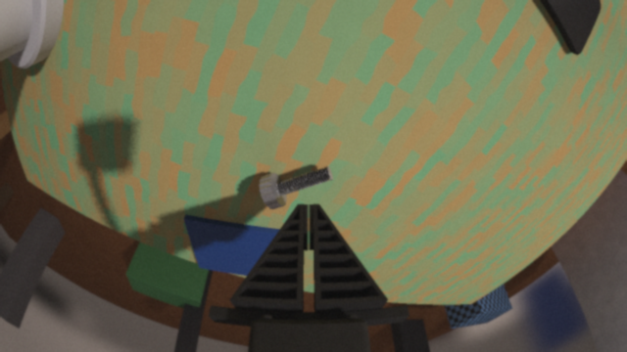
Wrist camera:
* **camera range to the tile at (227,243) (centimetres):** 21.5
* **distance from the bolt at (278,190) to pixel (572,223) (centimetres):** 49.7
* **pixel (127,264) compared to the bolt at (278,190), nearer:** bolt at (278,190)
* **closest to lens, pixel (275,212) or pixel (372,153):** pixel (372,153)
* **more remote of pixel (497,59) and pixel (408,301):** pixel (408,301)
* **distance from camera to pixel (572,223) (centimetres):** 25.1
